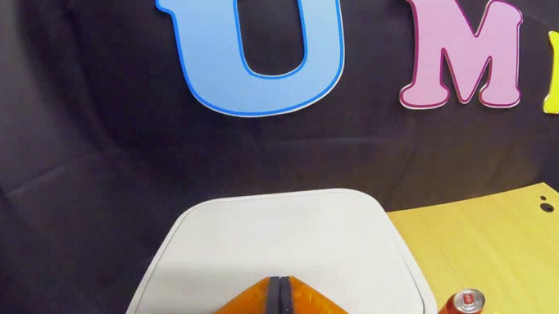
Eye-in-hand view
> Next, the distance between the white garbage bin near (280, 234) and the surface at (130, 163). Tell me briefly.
Somewhere around 0.463 meters.
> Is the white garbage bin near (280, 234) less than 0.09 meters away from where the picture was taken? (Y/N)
N.
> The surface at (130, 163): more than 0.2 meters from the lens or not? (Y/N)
Y.
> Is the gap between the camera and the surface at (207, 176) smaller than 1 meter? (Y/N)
Y.
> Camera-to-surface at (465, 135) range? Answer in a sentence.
The depth is 0.494 meters.
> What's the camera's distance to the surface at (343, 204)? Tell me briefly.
About 0.252 meters.
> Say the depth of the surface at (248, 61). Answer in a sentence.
The camera is 0.424 meters from the surface at (248, 61).
